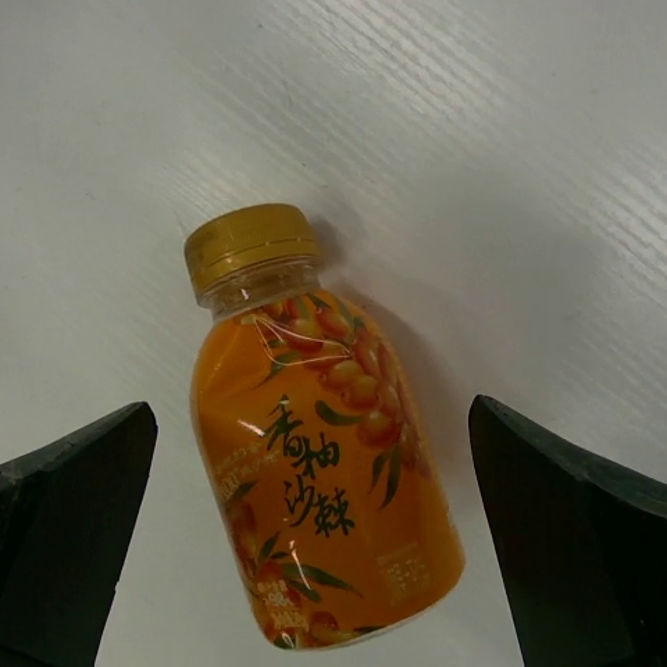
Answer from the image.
Query: Does the orange bottle measure wider than 3 in across? Answer yes or no.
Result: no
Query: In this picture, how far from the camera is the orange bottle?
Result: 5.0 in
Query: Measure longest side of the orange bottle.
Result: 4.3 in
